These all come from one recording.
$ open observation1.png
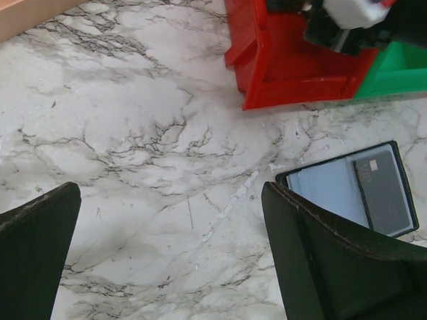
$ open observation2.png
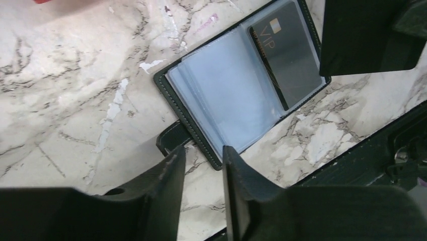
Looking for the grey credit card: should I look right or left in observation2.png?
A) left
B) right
B) right
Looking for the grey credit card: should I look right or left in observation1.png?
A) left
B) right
B) right
